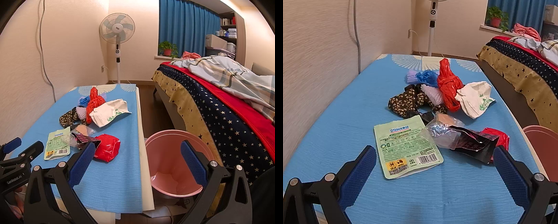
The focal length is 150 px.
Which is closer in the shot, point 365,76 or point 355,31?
point 355,31

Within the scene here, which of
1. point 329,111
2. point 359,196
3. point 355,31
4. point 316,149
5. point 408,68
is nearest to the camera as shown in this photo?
point 359,196

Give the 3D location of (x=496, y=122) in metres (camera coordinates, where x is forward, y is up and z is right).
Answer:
(0.316, -0.027, 0.179)

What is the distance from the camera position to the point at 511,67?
0.703 metres

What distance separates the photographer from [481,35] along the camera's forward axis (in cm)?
142.1

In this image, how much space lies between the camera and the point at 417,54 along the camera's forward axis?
1.586 meters

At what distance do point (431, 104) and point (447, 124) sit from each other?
7.7 cm

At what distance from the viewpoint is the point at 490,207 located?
6.44 inches

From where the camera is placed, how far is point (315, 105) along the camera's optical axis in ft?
0.907

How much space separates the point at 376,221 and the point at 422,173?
10.4 centimetres

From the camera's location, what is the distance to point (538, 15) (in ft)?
4.759

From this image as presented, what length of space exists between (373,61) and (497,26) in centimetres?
174.4

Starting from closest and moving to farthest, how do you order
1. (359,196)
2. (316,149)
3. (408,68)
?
(359,196)
(316,149)
(408,68)

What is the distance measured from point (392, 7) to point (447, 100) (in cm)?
66.8

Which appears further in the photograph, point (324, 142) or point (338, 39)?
point (338, 39)

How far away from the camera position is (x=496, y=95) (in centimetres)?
39.9

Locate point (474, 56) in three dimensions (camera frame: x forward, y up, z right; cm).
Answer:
(158.3, 65.4, 63.8)

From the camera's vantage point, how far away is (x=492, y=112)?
349 millimetres

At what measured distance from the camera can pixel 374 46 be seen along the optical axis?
55.9cm

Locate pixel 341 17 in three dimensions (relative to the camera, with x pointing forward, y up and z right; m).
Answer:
(0.289, 0.240, -0.217)

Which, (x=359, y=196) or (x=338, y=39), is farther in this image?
(x=338, y=39)

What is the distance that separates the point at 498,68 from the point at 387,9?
775 mm

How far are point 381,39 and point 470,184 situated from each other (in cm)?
66.7
